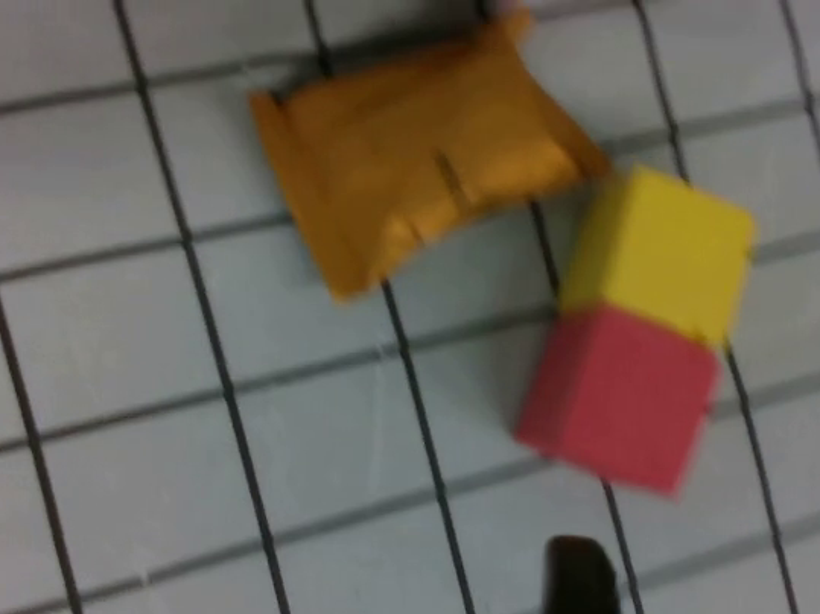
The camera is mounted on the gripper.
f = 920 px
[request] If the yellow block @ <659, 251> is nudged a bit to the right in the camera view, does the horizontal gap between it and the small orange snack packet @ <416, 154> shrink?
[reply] No.
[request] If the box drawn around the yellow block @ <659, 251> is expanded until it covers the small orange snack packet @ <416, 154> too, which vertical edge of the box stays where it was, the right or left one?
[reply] Right.
